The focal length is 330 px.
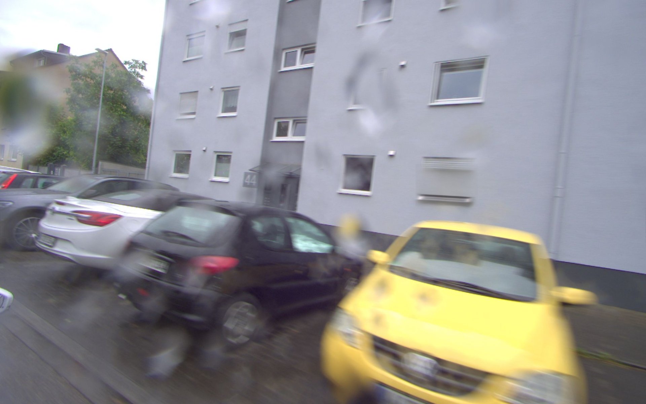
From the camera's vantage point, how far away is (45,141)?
80.0ft

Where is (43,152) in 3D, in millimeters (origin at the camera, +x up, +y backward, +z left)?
(4101, -24188, 20459)

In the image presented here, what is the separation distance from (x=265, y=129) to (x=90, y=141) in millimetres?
14264

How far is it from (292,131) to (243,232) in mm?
10174

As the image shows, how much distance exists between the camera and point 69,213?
181 inches

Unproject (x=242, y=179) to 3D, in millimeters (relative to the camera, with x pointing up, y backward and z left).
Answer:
(1242, -13756, 3402)

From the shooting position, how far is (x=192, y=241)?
315cm

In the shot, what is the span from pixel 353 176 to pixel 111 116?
16074mm

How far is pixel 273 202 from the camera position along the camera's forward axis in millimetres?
13317

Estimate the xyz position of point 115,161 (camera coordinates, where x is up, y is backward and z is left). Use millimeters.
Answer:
(2999, -21065, 13255)

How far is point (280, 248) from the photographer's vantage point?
13.2 feet

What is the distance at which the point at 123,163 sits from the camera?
21.3m

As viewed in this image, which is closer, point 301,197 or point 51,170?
point 301,197

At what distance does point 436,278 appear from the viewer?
4.00 metres

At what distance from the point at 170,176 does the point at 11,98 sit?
24.1 metres

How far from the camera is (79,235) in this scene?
4463 mm

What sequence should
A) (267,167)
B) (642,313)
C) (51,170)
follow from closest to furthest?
1. (642,313)
2. (267,167)
3. (51,170)

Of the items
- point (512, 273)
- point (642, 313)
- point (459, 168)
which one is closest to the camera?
point (512, 273)

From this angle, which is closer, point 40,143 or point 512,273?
point 512,273

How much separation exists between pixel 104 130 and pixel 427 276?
2241 cm

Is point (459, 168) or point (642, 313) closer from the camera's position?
point (642, 313)

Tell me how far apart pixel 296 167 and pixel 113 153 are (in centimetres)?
1418

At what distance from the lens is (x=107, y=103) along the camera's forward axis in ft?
68.7
